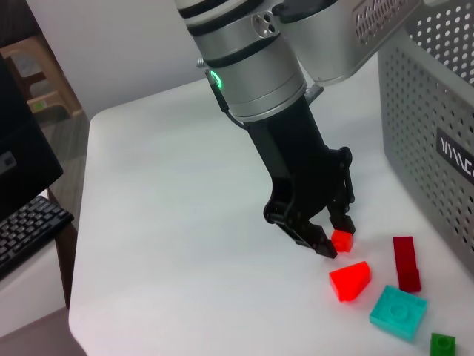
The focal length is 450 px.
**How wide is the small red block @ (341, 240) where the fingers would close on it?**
About 1.7 cm.

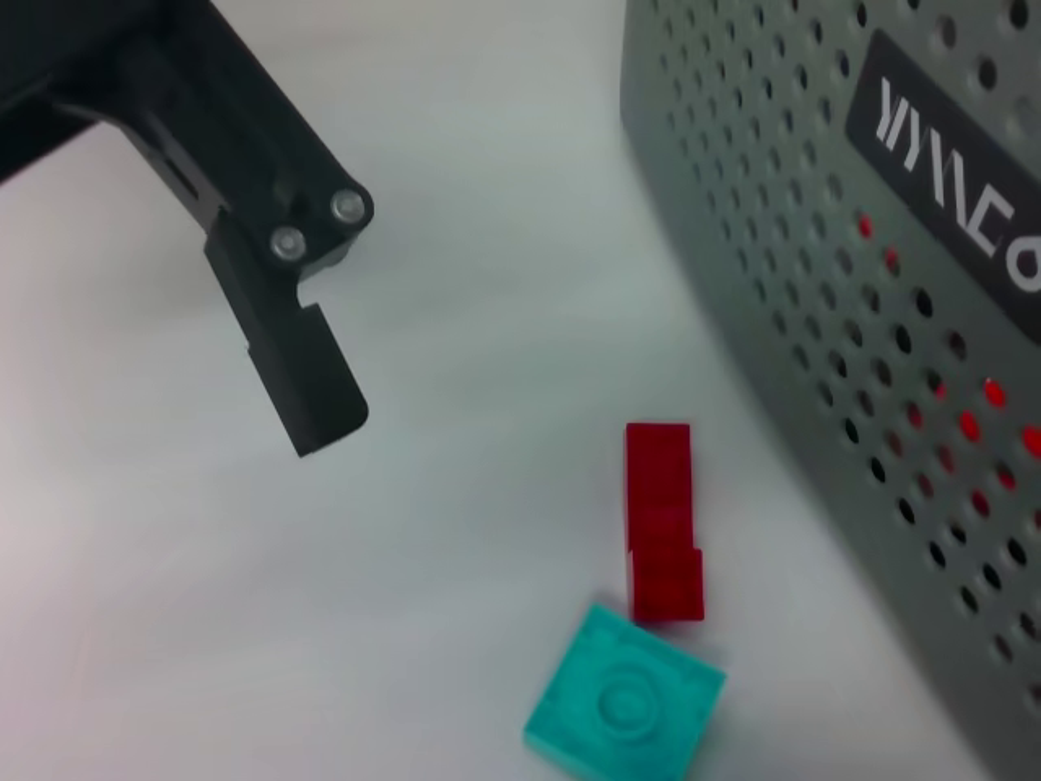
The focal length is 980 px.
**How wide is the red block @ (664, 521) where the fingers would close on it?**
About 1.5 cm.

